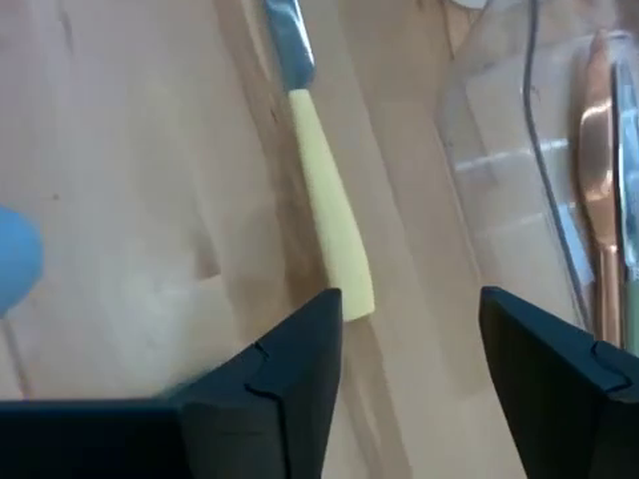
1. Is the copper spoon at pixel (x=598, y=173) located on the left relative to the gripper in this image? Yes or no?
no
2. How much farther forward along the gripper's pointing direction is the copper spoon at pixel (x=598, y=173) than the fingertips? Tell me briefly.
That'd be 137 mm.
